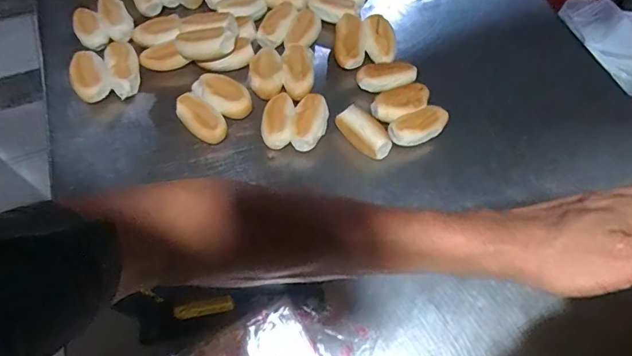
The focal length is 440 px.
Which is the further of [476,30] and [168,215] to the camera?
[476,30]

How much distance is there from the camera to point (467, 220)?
293 mm

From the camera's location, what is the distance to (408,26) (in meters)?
0.78

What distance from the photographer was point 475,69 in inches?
28.99

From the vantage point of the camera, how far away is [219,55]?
2.105ft

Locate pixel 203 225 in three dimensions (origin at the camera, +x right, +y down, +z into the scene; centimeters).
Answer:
(-7.1, 3.0, 27.7)

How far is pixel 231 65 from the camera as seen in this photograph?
680 millimetres

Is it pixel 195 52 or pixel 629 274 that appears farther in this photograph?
pixel 195 52

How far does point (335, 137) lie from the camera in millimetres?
621

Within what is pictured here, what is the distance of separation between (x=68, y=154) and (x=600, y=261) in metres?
0.61

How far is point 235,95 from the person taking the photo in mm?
614

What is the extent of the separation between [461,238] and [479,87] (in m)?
0.51

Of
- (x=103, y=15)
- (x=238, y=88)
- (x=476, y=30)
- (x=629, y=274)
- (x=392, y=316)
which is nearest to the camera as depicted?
(x=629, y=274)

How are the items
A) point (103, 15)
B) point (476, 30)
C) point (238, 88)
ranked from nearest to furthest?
1. point (238, 88)
2. point (103, 15)
3. point (476, 30)

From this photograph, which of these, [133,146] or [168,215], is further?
[133,146]

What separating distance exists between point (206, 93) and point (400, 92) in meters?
0.28

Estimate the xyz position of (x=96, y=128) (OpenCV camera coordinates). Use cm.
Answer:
(-32.6, -7.3, 63.9)

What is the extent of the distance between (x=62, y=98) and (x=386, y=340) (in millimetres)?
567

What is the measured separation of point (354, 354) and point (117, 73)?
0.50 meters

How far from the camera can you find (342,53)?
0.66m

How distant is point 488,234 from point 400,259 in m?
0.06

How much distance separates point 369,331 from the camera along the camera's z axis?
524 millimetres

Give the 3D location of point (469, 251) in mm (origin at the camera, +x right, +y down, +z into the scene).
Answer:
(94, 45, 279)
